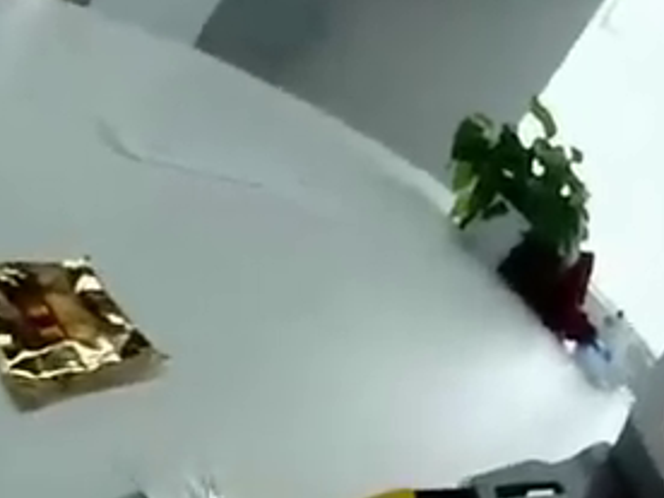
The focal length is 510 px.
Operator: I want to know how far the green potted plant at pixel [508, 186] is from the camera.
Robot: 981 mm.
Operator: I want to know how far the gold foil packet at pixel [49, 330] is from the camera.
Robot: 154 mm.
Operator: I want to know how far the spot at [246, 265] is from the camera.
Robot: 298 mm.
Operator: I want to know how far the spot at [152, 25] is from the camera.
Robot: 2529 mm.
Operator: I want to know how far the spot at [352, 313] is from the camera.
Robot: 342 mm.
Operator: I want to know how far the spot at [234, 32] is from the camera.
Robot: 3290 mm.
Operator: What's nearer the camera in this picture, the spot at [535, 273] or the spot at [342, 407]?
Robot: The spot at [342, 407].
